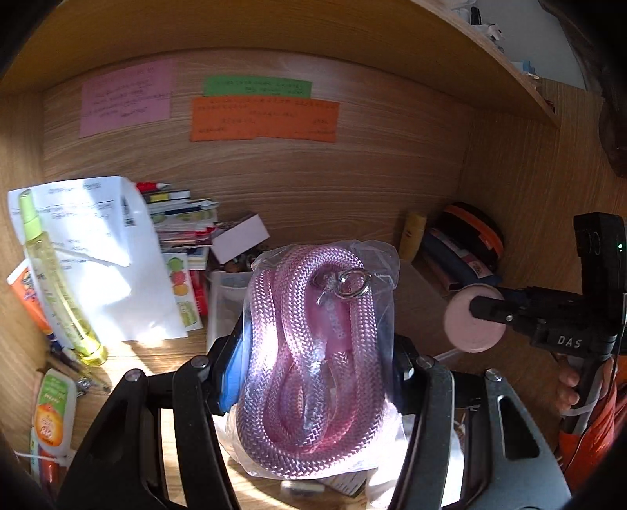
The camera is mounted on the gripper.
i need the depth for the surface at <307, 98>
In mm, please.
284

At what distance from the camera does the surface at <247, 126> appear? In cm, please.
27.9

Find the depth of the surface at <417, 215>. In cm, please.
40.9

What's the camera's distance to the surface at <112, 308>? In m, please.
0.199

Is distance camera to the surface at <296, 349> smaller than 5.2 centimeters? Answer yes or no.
no

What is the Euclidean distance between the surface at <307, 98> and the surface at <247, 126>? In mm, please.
91

